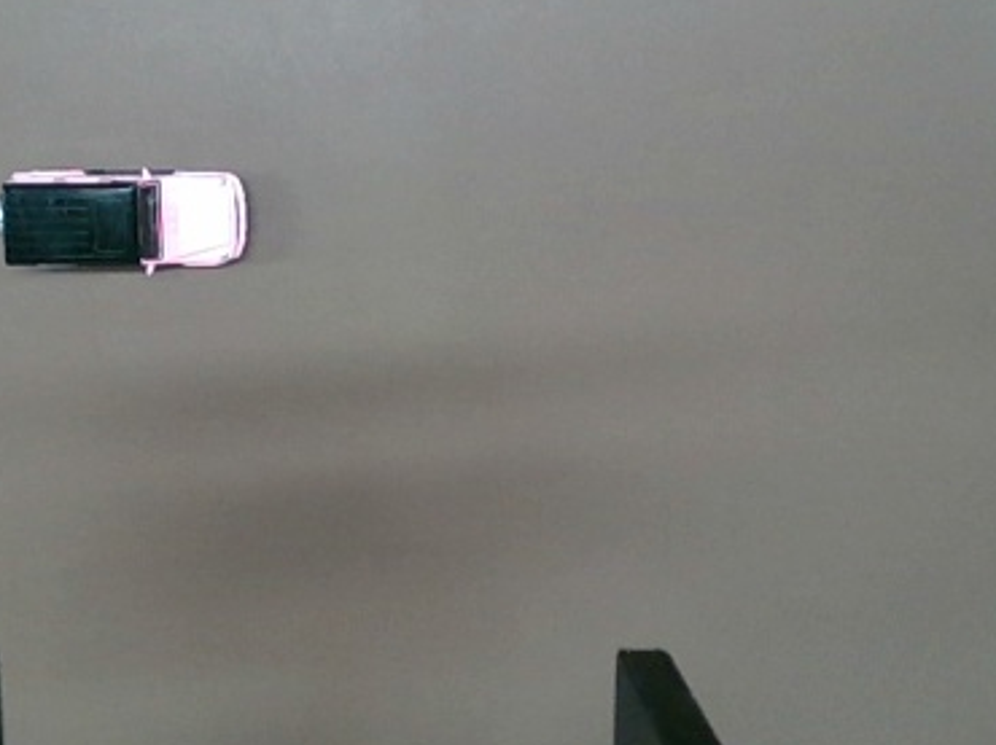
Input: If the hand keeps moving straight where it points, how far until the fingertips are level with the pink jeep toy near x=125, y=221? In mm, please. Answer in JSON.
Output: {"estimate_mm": 399}
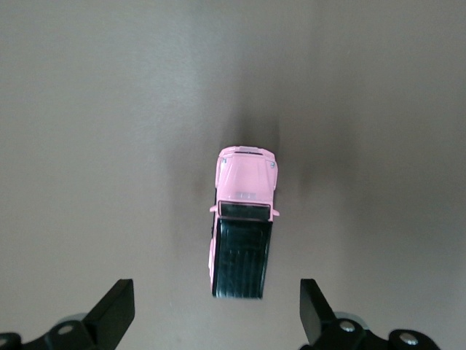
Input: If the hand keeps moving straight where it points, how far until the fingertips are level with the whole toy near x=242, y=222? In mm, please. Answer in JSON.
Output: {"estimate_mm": 55}
